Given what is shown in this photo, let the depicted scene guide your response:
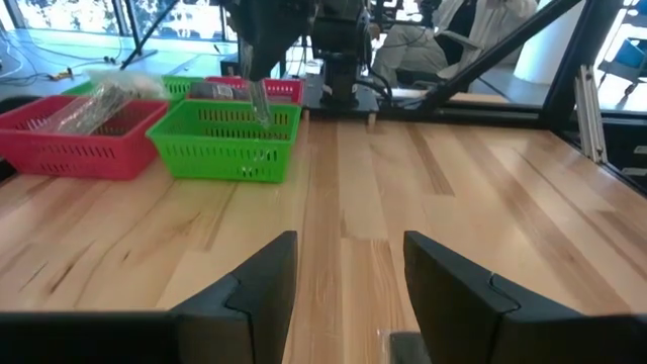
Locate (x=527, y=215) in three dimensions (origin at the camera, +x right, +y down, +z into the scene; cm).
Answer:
(21.2, 3.2, 34.2)

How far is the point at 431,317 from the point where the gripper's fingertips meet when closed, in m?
0.03

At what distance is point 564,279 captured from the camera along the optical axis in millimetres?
269

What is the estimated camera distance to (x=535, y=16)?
1.522 feet

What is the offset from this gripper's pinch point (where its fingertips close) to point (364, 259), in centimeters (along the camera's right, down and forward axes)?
(2.3, 4.4, 16.8)

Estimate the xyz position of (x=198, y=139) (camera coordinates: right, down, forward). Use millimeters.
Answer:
(-128, -46, 328)

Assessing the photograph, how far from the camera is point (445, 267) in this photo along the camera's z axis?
0.254ft

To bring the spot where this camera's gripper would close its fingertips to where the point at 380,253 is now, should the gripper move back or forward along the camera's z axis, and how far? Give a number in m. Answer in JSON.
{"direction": "forward", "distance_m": 0.175}

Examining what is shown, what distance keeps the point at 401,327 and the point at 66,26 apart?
18.009 feet

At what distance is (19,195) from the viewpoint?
0.33 meters

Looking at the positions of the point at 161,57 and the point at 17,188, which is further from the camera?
the point at 161,57

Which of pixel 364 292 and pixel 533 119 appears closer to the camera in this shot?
pixel 364 292

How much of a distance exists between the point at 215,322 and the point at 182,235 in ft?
0.90

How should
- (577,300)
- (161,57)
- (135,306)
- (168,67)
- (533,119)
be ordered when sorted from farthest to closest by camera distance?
(161,57) > (168,67) > (533,119) > (577,300) > (135,306)

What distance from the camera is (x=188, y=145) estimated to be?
1.093 ft

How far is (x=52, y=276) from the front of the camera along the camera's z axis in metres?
0.24

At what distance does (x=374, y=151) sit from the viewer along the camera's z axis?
450 mm

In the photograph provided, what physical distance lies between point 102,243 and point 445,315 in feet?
0.97

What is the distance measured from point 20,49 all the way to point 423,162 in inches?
201.64

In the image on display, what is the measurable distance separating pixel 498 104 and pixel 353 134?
28.5 cm

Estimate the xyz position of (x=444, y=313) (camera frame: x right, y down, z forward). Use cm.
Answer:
(2.8, 3.1, 7.8)

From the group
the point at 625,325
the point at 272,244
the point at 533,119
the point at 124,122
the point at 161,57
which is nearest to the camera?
the point at 625,325

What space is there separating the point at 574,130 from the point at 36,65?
458.4cm

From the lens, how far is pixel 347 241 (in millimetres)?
296

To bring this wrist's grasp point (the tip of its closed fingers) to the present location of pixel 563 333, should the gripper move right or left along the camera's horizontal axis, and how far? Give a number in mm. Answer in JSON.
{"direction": "right", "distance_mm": 23}

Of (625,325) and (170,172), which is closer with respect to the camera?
(625,325)

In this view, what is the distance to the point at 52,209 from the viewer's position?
30.9cm
